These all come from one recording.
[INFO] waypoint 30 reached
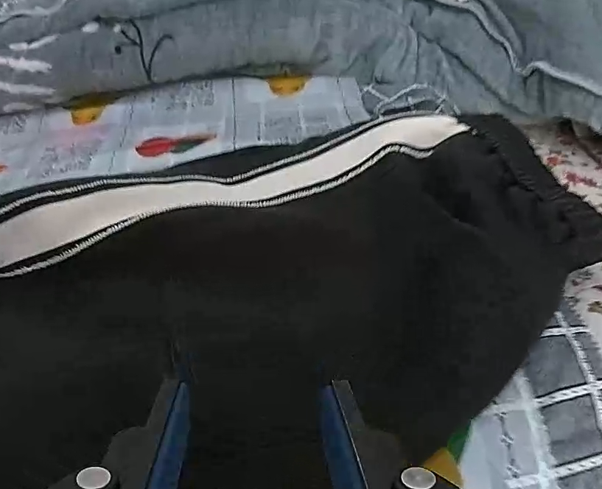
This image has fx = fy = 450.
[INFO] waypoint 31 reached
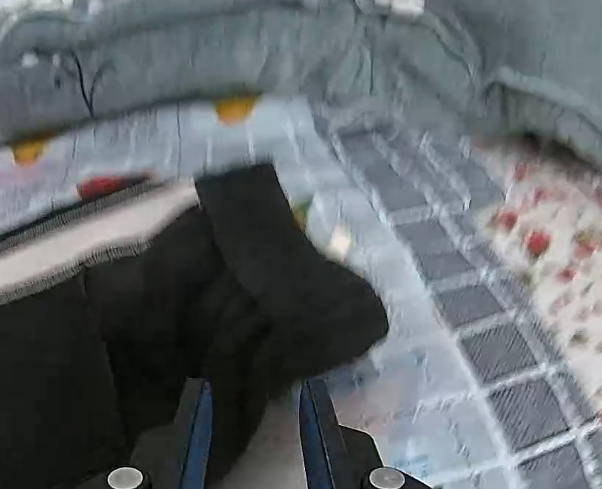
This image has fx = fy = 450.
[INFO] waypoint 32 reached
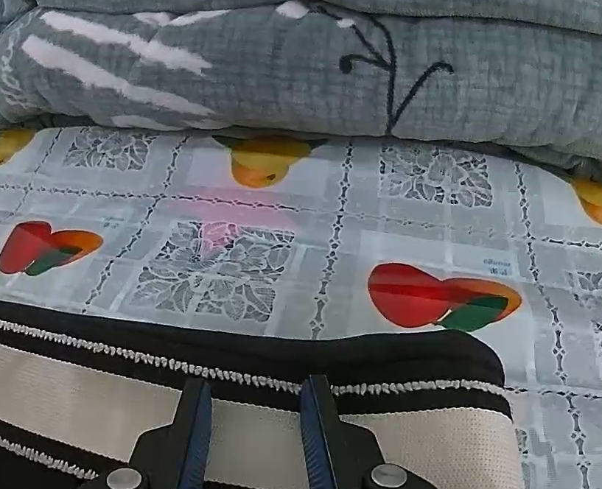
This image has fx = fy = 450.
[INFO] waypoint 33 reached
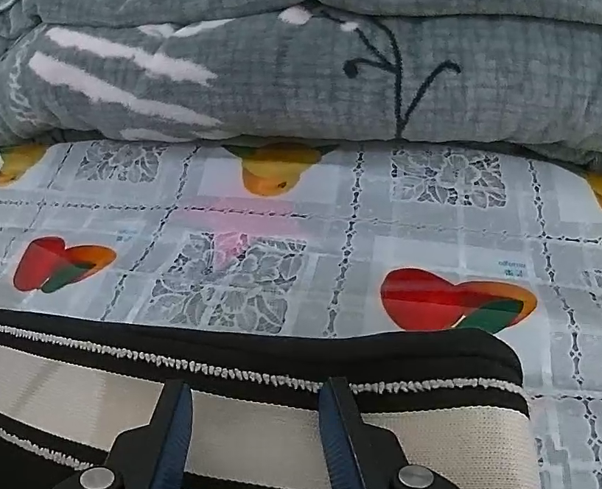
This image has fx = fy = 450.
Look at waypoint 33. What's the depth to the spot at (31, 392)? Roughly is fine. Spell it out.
Five inches
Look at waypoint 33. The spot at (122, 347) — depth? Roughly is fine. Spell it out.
Six inches
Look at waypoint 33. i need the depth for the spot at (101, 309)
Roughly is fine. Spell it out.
Nine inches
